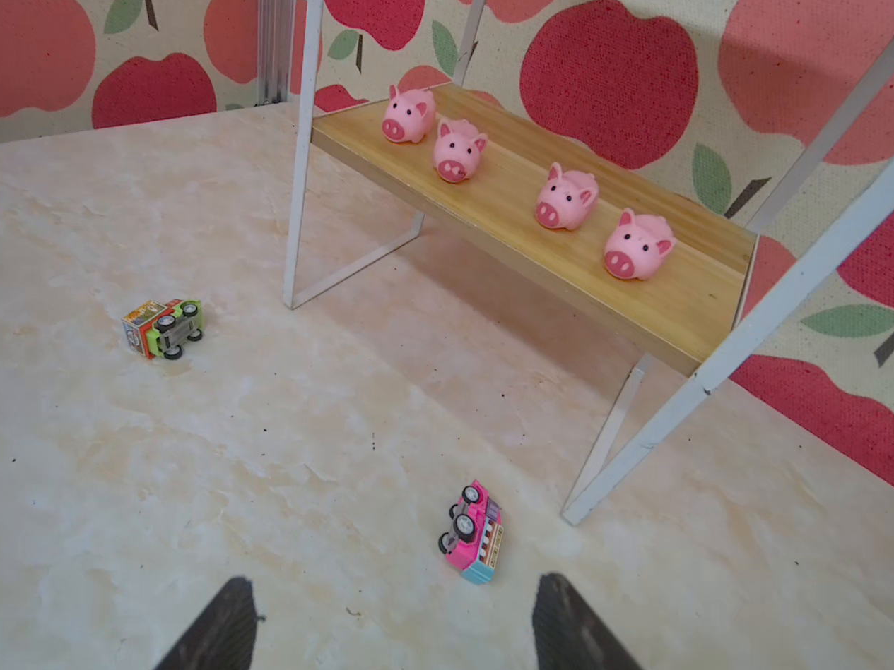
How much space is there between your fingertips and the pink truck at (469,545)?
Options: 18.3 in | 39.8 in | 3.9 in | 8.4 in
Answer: 8.4 in
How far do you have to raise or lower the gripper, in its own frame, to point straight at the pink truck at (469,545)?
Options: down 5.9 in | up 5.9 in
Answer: down 5.9 in
